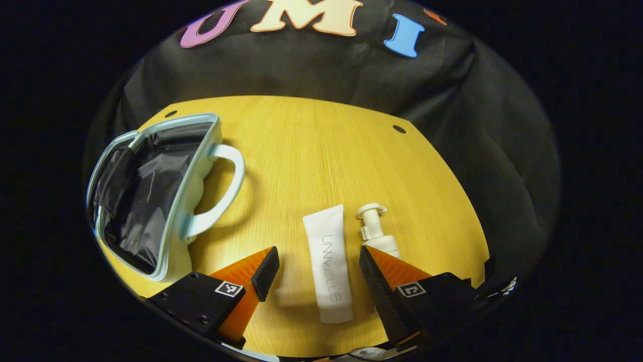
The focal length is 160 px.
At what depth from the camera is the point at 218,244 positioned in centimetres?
16.2

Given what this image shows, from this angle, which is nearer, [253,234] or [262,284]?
[262,284]

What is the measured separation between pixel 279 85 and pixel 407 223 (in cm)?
63.2

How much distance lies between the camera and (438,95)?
1.618 feet

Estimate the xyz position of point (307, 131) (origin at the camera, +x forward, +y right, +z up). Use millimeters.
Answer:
(371, -33, 141)

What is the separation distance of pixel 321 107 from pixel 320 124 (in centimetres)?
15.3

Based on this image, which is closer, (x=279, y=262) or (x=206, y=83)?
(x=279, y=262)

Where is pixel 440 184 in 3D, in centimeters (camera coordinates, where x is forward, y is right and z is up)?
(33.8, 31.5, -0.6)

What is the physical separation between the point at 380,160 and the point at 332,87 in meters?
0.405

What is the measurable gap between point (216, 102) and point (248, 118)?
24.3 cm

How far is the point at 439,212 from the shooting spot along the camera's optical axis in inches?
10.62

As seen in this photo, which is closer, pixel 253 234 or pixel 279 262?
pixel 279 262

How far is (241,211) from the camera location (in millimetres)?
203

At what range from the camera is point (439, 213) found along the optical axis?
0.269 m

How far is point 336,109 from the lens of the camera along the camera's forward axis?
50.4cm

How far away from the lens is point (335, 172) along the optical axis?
0.291 meters

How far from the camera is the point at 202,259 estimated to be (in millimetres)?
140

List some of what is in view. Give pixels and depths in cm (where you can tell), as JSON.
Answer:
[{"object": "black cloth wall", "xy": [321, 76], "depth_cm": 47.1}, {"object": "suitcase", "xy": [151, 201]}, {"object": "white tube", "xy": [329, 263]}, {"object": "wooden table", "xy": [321, 150], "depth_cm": 32.8}, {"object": "white pump bottle", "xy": [376, 231], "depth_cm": 18.7}]
